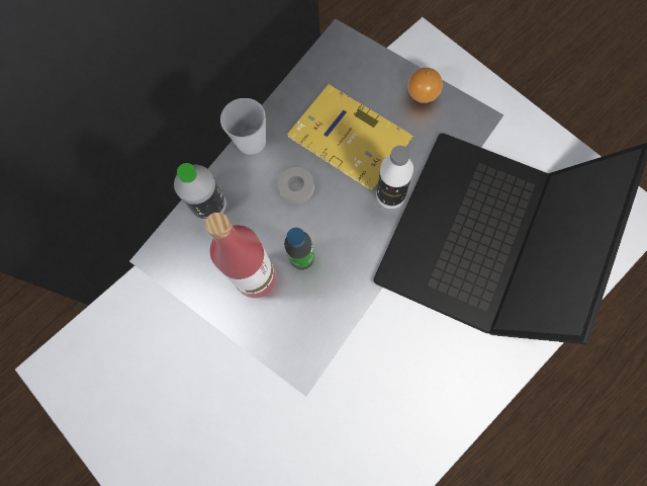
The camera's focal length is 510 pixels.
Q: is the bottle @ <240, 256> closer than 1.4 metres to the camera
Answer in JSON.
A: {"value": true}
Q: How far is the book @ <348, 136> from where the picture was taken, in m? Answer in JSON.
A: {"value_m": 1.005}
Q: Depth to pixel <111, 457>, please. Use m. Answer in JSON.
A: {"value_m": 0.857}
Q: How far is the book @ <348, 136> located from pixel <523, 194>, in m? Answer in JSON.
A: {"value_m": 0.349}
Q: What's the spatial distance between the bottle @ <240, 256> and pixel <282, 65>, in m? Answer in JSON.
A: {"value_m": 0.944}
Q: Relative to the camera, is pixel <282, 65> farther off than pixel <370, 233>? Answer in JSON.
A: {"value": true}
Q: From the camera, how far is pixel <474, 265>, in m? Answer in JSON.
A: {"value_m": 0.915}
